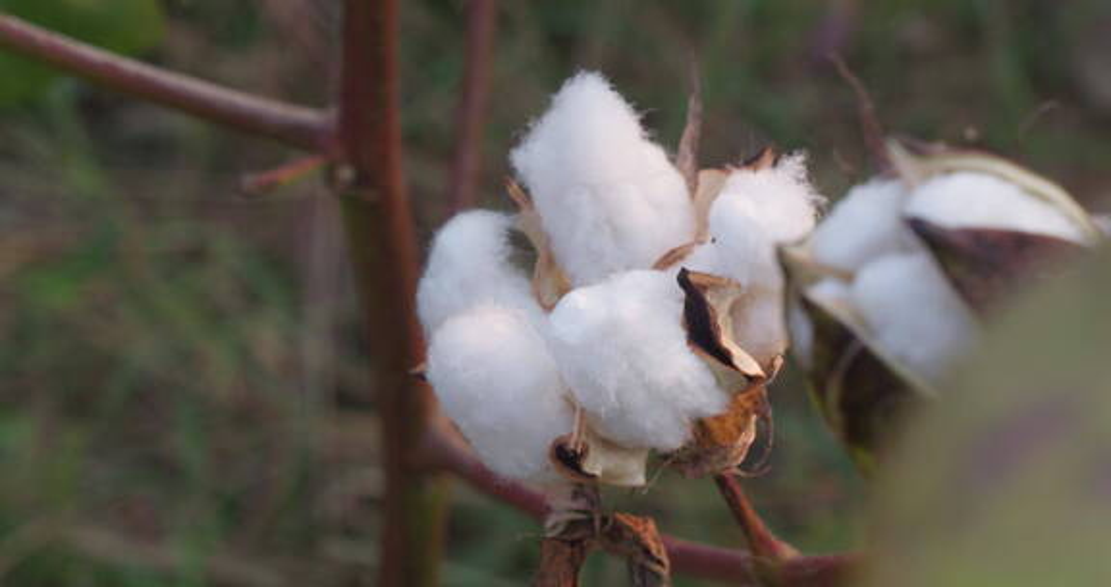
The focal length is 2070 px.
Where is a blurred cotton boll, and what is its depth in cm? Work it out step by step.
Position in the image: (919, 279)
Edge pixels: (814, 391), (1027, 170)
Span in the image = √((1027 - 814)² + (391 - 170)²) = 307 px
True span ≈ 5.4 cm
Distance from the camera = focal length · true span / span in the image = 2070 · 5.4 / 307 = 36.4 cm
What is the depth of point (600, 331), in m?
0.397
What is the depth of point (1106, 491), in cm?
26.1
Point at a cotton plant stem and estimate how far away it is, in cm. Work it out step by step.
Position in the image: (753, 522)
Edge pixels: (718, 474), (782, 560)
Span in the image = √((782 - 718)² + (560 - 474)²) = 107 px
True span ≈ 2.2 cm
Distance from the camera = focal length · true span / span in the image = 2070 · 2.2 / 107 = 42.6 cm
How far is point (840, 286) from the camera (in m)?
0.373
